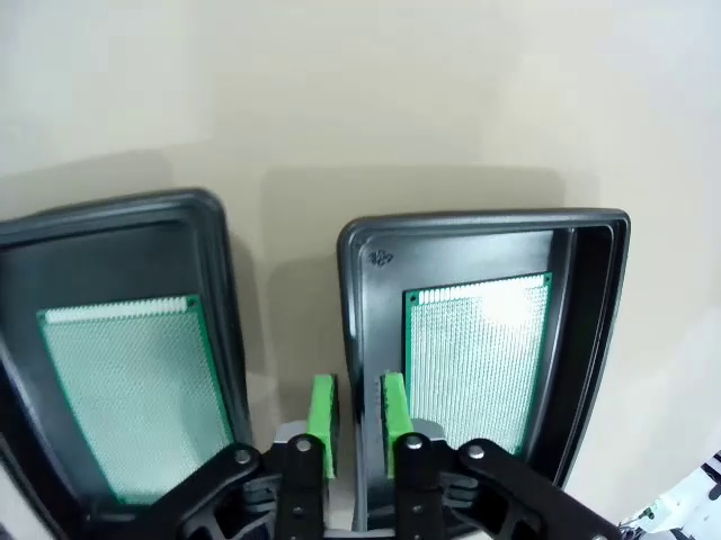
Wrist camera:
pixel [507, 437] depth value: 8.6 in
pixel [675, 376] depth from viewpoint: 10.4 in
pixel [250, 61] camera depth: 5.2 in
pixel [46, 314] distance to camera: 5.4 in
